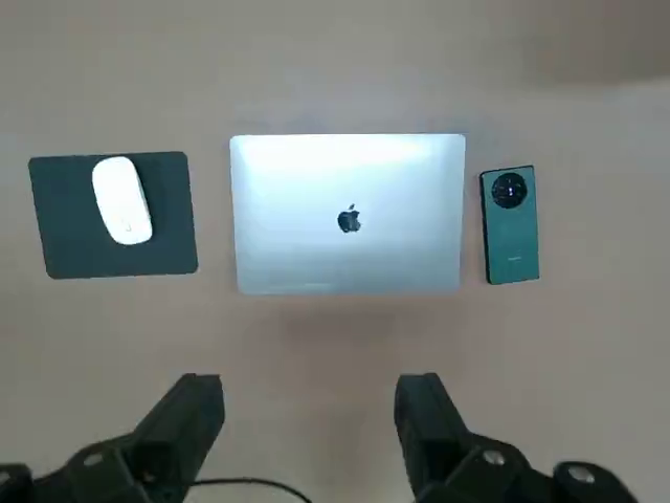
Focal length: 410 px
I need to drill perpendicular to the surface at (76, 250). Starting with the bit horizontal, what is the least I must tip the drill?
Approx. 90°
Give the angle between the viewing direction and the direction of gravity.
Approx. 10°
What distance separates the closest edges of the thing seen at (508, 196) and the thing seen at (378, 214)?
Approx. 2.3 cm
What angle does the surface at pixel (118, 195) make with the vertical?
Approx. 85°
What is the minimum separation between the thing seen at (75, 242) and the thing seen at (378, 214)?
Approx. 5.5 cm
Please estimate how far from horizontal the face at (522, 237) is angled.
Approx. 2°
